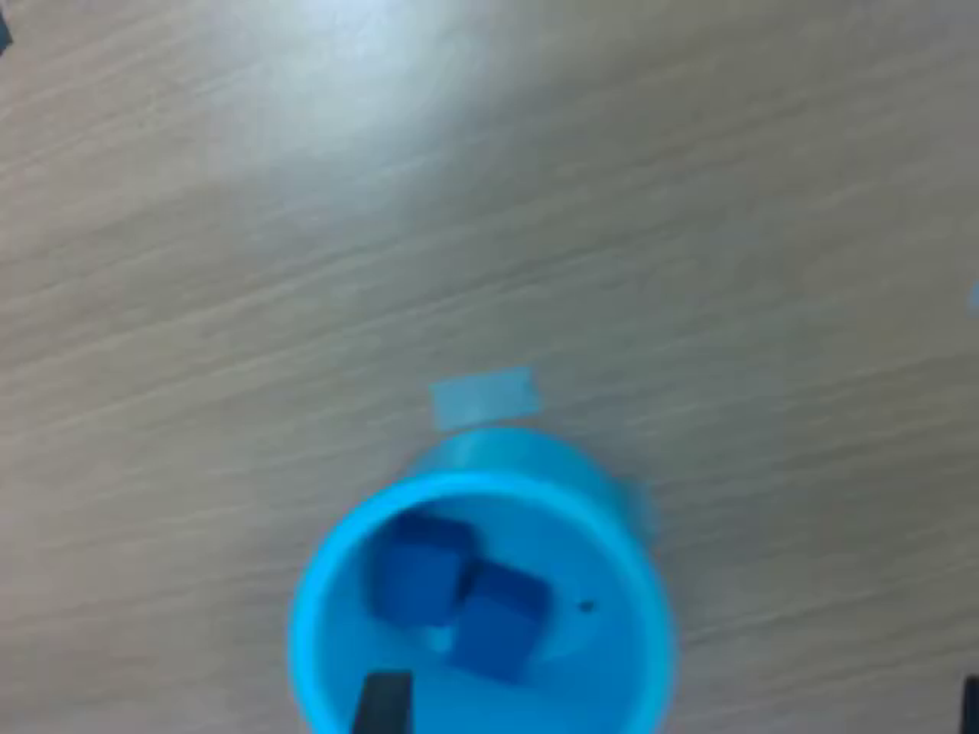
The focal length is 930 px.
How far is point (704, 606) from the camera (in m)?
0.313
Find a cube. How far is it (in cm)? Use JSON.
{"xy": [500, 623], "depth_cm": 29.1}
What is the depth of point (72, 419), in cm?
32.0
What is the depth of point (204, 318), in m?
0.307
